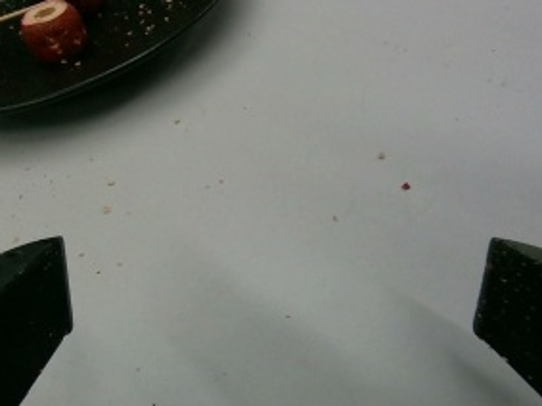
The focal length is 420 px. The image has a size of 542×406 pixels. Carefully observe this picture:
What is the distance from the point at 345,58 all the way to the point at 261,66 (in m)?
0.038

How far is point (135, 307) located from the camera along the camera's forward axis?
127mm

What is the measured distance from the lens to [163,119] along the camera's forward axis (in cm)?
17.9

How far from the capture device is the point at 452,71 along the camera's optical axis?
17.5cm

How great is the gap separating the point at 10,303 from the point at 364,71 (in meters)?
0.161

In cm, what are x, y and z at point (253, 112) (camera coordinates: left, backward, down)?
(0.8, -17.5, -3.8)

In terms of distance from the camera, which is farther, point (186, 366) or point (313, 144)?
point (313, 144)

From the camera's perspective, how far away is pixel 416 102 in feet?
0.549

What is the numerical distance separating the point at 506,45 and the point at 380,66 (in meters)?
0.051

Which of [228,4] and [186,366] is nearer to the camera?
[186,366]

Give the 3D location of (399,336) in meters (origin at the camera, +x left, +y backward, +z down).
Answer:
(-0.034, -0.115, 0.036)

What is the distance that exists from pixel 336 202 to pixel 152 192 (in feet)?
0.224

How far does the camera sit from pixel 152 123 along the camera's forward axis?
0.178 m

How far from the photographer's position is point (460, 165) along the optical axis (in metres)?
0.147

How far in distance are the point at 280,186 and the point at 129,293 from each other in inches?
2.50

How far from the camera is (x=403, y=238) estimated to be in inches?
5.22

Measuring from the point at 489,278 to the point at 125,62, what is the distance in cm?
14.9

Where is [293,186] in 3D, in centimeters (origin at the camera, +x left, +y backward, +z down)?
(-0.8, -14.9, -0.6)

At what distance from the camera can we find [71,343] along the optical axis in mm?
122

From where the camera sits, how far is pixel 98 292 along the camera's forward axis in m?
0.132

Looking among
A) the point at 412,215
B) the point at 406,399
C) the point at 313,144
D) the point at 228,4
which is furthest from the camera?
the point at 228,4

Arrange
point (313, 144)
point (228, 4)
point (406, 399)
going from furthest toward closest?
point (228, 4)
point (313, 144)
point (406, 399)

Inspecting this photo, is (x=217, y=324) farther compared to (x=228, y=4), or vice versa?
(x=228, y=4)
